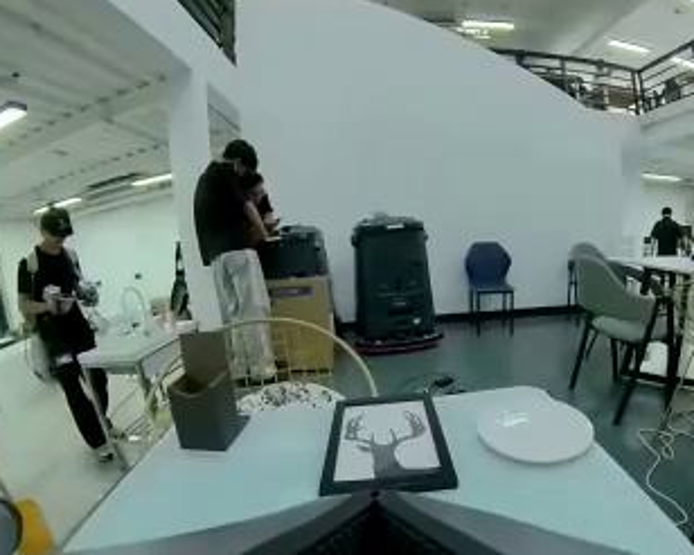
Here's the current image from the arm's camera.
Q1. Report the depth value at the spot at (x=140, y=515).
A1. 30.5 cm.

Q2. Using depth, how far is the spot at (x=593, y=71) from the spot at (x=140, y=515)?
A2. 624.0 cm.

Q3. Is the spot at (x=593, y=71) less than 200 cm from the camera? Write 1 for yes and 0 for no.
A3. 0

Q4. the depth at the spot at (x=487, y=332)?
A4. 277.0 cm.

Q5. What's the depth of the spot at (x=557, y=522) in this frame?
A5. 22.6 cm.

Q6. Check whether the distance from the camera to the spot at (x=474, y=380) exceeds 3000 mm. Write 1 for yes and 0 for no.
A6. 0

